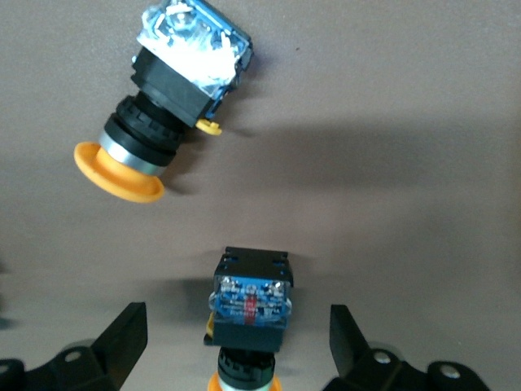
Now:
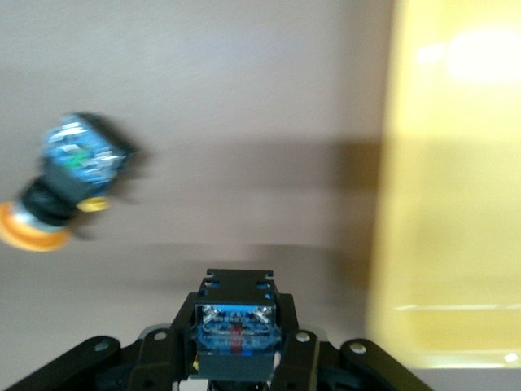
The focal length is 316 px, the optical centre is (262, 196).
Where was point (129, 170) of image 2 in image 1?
[241, 83]
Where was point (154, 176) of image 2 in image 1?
[274, 92]
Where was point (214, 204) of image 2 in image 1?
[358, 124]
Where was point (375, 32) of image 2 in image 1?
out of view
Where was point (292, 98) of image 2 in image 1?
out of view
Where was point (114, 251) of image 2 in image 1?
[220, 205]
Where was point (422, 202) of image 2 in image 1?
out of view
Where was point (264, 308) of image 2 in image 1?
moved
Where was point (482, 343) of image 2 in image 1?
out of view
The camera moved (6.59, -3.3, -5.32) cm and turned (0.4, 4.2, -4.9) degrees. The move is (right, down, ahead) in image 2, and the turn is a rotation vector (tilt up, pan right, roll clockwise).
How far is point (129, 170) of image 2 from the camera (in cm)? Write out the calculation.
In image 1: (241, 83)
Lens distortion: small
With the camera's turn undone = (241, 83) rotated by (-0.4, -4.2, 4.9) degrees = (227, 82)
Shift in x = 227 - 129 = 98 px
Pixels from centre = 227 - 262 = -35 px
Depth = (focal length * move right - pixels from centre * move ahead) / shift = (316 * 6.59 - (-35) * (-5.32)) / 98 = (2082.44 - 186.2) / 98 = 1896.24 / 98 = 19.3 cm
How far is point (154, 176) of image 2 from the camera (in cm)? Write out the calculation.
In image 1: (274, 92)
Lens distortion: small
With the camera's turn undone = (274, 92) rotated by (-0.4, -4.2, 4.9) degrees = (260, 95)
Shift in x = 260 - 154 = 106 px
Pixels from centre = 260 - 262 = -2 px
Depth = (focal length * move right - pixels from centre * move ahead) / shift = (316 * 6.59 - (-2) * (-5.32)) / 106 = (2082.44 - 10.64) / 106 = 2071.8 / 106 = 19.5 cm
